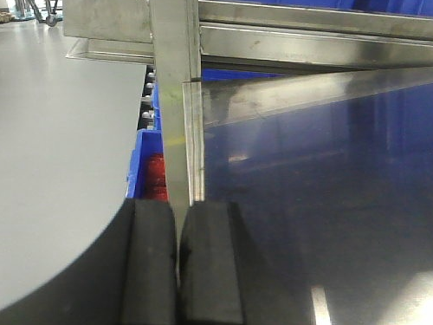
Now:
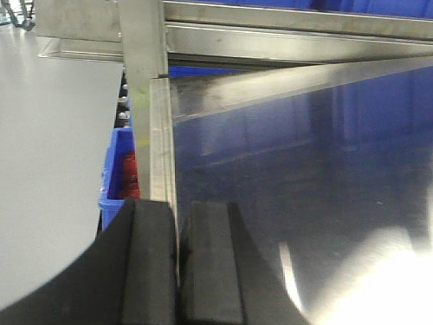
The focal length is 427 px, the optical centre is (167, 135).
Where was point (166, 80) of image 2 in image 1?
[199, 84]
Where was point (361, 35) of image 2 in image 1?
[411, 38]
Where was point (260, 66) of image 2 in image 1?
[300, 70]
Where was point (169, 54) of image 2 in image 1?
[203, 56]
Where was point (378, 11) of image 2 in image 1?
[428, 13]
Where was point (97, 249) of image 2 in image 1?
on the gripper
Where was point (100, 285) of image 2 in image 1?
on the gripper
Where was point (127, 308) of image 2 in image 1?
on the gripper
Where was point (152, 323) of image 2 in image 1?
on the gripper
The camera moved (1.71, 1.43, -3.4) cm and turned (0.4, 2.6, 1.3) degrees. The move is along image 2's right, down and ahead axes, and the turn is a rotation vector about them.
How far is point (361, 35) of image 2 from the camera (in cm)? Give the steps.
Same point in image 1: (411, 38)
Lens distortion: small
With the camera's turn undone = (411, 38) rotated by (-0.4, -2.6, -1.3) degrees = (383, 38)
Disparity in x = 383 - 361 = 22 px
Pixels from centre = 383 - 167 = 216 px
Depth = (focal length × move right - pixels from centre × move ahead) / disparity = (427 × 1.71 - 216 × (-3.4)) / 22 = (730.17 - (-734.4)) / 22 = 1464.57 / 22 = 66.6 cm
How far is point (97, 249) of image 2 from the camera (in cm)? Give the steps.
Same point in image 1: it moves with the camera, so can't triangulate
Estimated depth ≈ 9.0 cm
